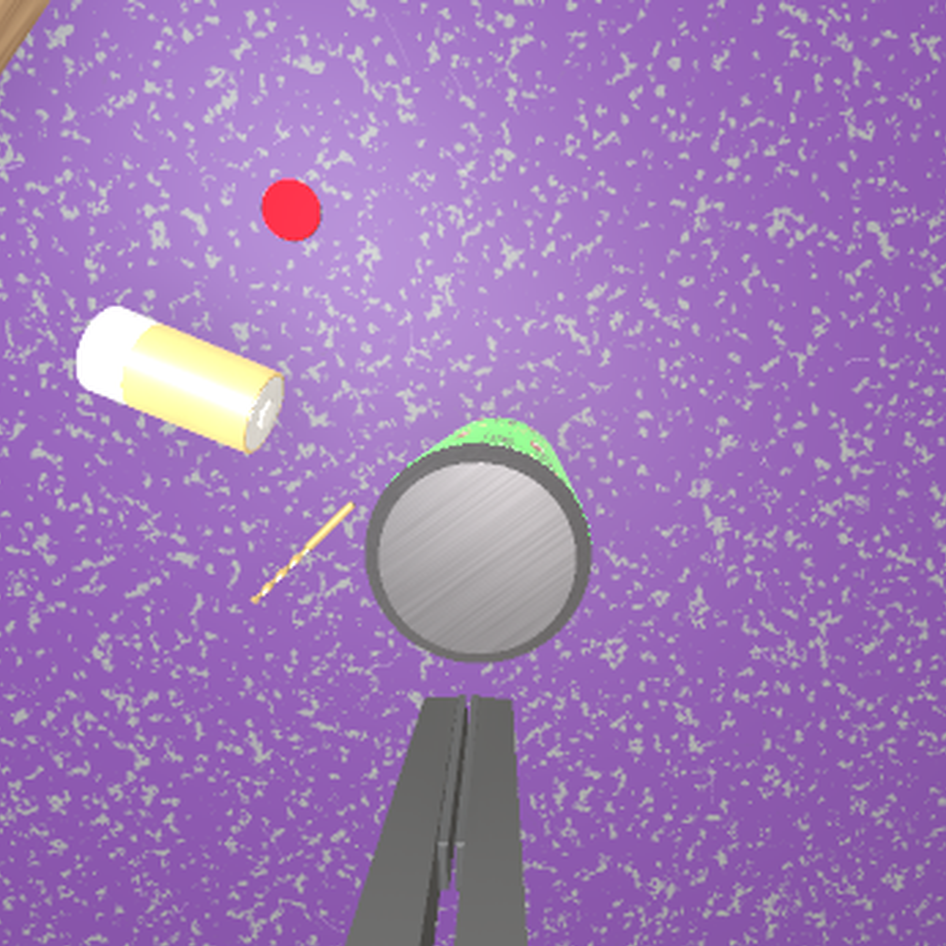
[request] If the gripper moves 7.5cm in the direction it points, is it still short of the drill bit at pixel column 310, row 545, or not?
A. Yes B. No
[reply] A
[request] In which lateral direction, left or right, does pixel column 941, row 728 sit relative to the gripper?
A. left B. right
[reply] B
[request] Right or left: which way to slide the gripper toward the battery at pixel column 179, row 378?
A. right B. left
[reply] B
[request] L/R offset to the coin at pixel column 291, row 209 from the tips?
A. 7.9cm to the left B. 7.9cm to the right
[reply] A
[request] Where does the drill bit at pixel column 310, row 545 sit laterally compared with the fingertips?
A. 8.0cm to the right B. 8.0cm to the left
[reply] B
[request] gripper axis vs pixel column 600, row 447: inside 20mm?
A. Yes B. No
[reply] B
